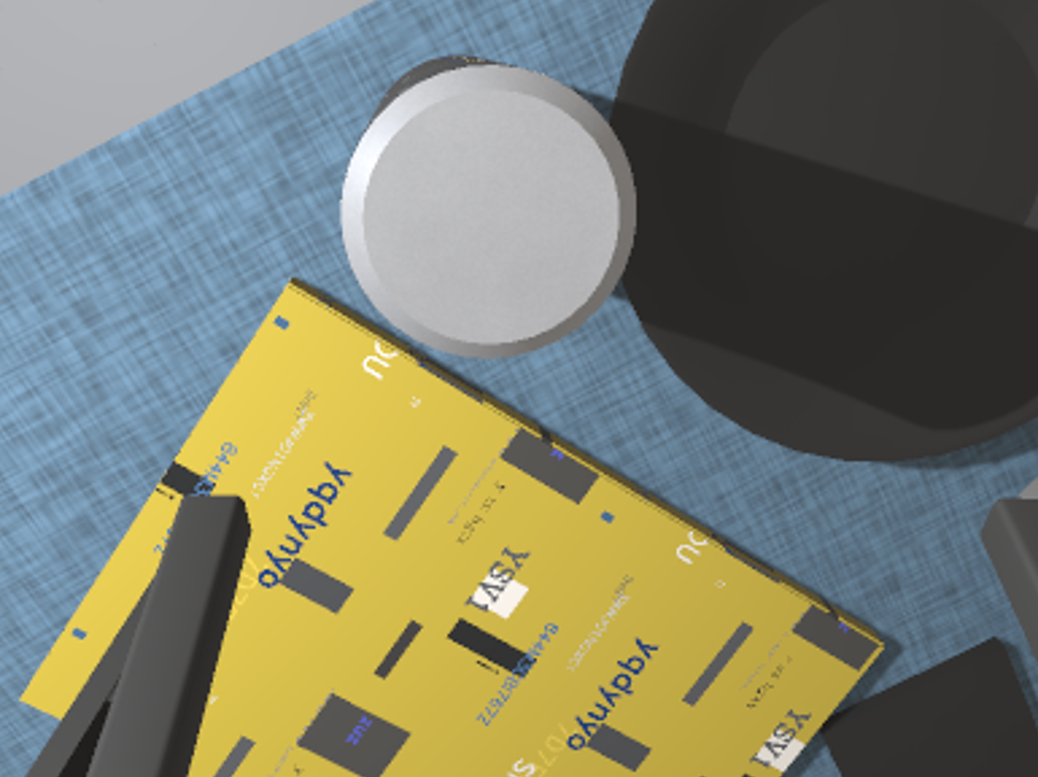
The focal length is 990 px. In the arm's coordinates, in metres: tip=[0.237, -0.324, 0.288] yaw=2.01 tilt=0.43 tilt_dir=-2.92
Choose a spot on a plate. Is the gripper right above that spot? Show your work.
Plate: pixel (912, 141)
Where the gripper would land: (494, 230)
Error right in the image ~ 0.132 m
Error up in the image ~ 0.027 m
Image right, in the arm's axes = (cos(yaw), sin(yaw)) = (cos(2.01), sin(2.01)) = (-0.425, 0.905)
Image up, in the arm's axes = (-sin(yaw), cos(yaw)) = (-0.905, -0.425)
Move = error right * image right + error up * image up = 0.132 * (-0.425, 0.905) + 0.027 * (-0.905, -0.425) = (-0.081, 0.108) m
Goal = tip + move = (0.237, -0.324) + (-0.081, 0.108) = (0.156, -0.216) m
Length of the move = sqrt((-0.081)**2 + 0.108**2) = 0.135 m
Lined up (within 0.02 m)? 0.135 >= 0.02, so no
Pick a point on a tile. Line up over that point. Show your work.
Tile: pixel (942, 756)
Where the gripper would land: (494, 230)
Error right in the image ~ 0.168 m
Error up in the image ~ -0.200 m
Image right, in the arm's axes = (cos(yaw), sin(yaw)) = (cos(2.01), sin(2.01)) = (-0.425, 0.905)
Image up, in the arm's axes = (-sin(yaw), cos(yaw)) = (-0.905, -0.425)
Move = error right * image right + error up * image up = 0.168 * (-0.425, 0.905) + (-0.200) * (-0.905, -0.425) = (0.110, 0.237) m
Goal = tip + move = (0.237, -0.324) + (0.110, 0.237) = (0.347, -0.087) m
Length of the move = sqrt(0.110**2 + 0.237**2) = 0.261 m
Lined up before moving (within 0.02 m)? 0.261 >= 0.02, so no
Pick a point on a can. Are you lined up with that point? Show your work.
Can: pixel (486, 209)
Where the gripper would land: (494, 230)
Error right in the image ~ -0.012 m
Error up in the image ~ 0.029 m
Image right, in the arm's axes = (cos(yaw), sin(yaw)) = (cos(2.01), sin(2.01)) = (-0.425, 0.905)
Image up, in the arm's axes = (-sin(yaw), cos(yaw)) = (-0.905, -0.425)
Move = error right * image right + error up * image up = -0.012 * (-0.425, 0.905) + 0.029 * (-0.905, -0.425) = (-0.021, -0.023) m
Goal = tip + move = (0.237, -0.324) + (-0.021, -0.023) = (0.216, -0.347) m
Length of the move = sqrt((-0.021)**2 + (-0.023)**2) = 0.031 m
Lined up (within 0.02 m)? 0.031 >= 0.02, so no
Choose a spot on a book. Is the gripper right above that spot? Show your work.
Book: pixel (473, 643)
Where the gripper would land: (494, 230)
Error right in the image ~ -0.008 m
Error up in the image ~ -0.140 m
Image right, in the arm's axes = (cos(yaw), sin(yaw)) = (cos(2.01), sin(2.01)) = (-0.425, 0.905)
Image up, in the arm's axes = (-sin(yaw), cos(yaw)) = (-0.905, -0.425)
Move = error right * image right + error up * image up = -0.008 * (-0.425, 0.905) + (-0.140) * (-0.905, -0.425) = (0.130, 0.052) m
Goal = tip + move = (0.237, -0.324) + (0.130, 0.052) = (0.367, -0.272) m
Length of the move = sqrt(0.130**2 + 0.052**2) = 0.140 m
Lined up (within 0.02 m)? 0.140 >= 0.02, so no
